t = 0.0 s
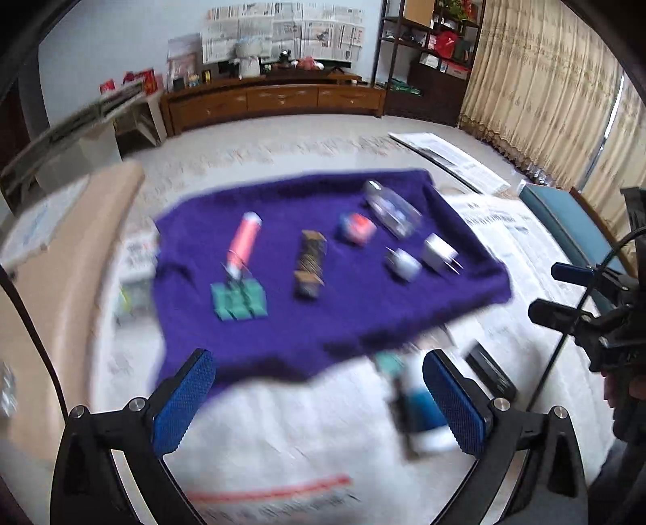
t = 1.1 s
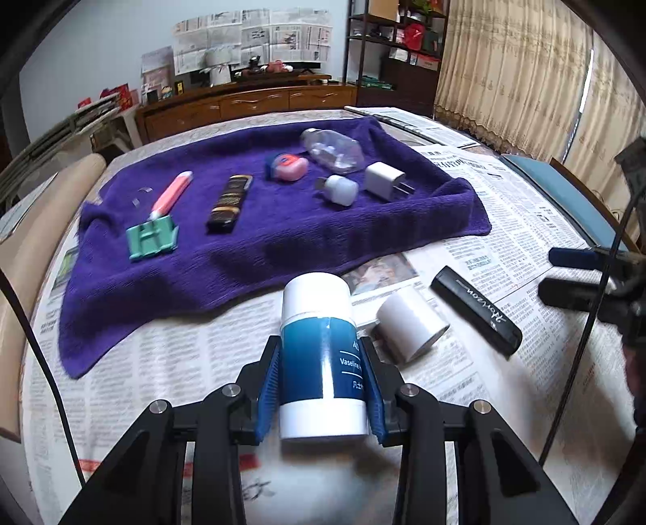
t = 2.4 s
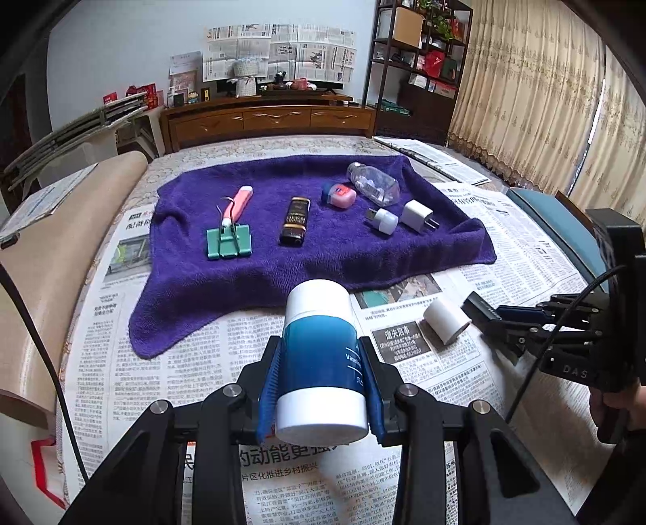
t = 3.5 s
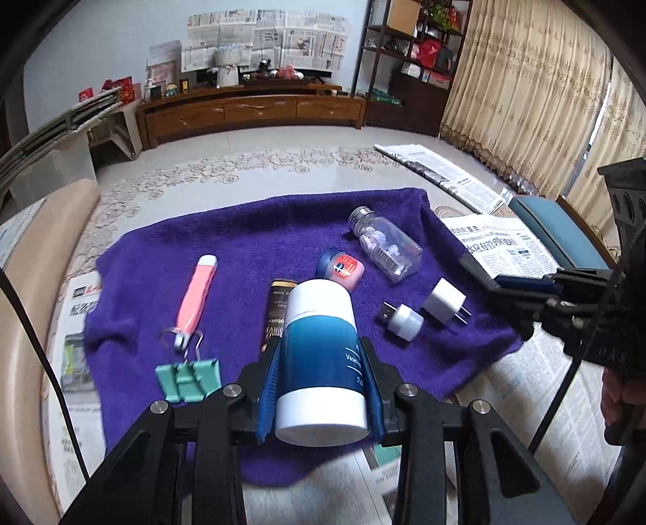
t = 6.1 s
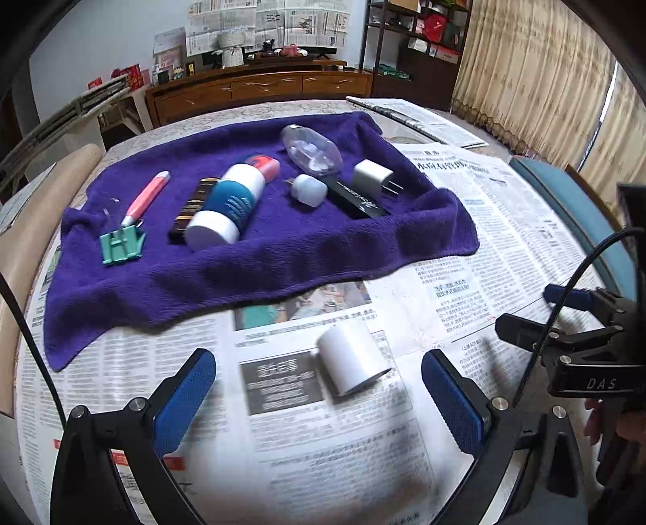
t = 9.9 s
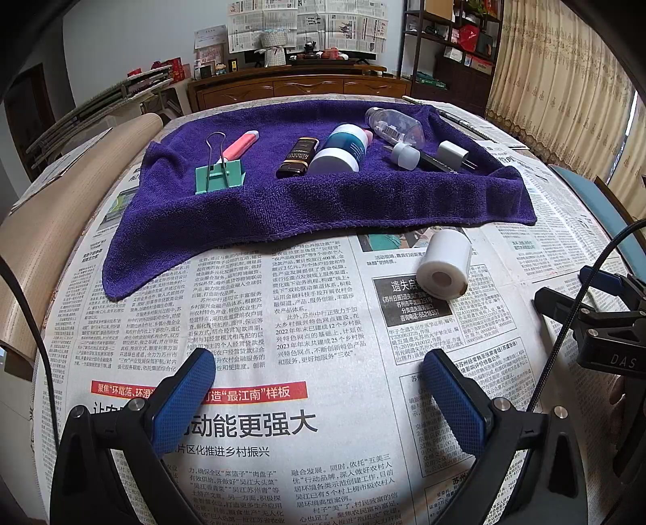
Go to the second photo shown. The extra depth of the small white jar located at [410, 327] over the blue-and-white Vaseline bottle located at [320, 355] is one inch.
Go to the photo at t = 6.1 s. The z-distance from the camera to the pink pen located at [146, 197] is eight inches.
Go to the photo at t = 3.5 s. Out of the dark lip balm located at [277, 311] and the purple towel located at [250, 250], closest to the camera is the dark lip balm.
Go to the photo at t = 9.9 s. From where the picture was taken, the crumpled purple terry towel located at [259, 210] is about five inches away.
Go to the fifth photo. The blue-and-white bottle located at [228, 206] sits six inches from the camera.
